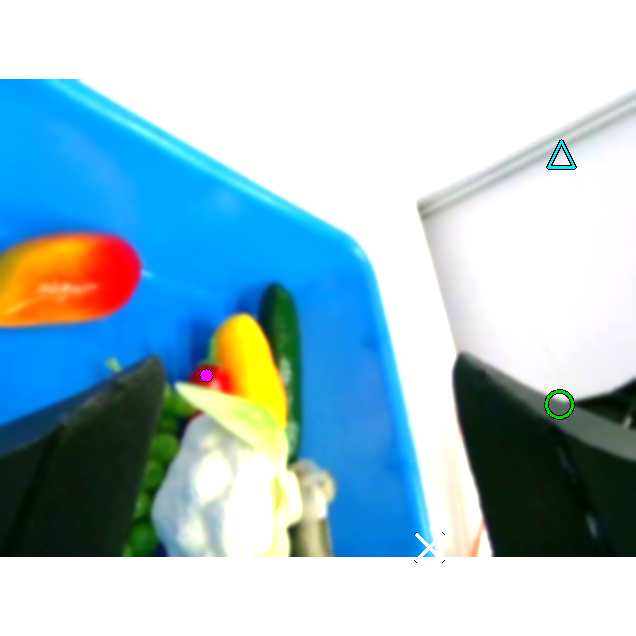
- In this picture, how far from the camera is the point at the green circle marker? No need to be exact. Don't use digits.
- Ten centimetres
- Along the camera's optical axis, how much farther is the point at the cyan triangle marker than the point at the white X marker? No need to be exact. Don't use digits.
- Fifty-five centimetres
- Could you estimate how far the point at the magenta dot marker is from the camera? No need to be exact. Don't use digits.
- Thirty-four centimetres
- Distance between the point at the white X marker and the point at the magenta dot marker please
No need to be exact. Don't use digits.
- Twenty-one centimetres
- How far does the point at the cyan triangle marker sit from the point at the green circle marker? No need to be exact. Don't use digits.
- Ninety-eight centimetres
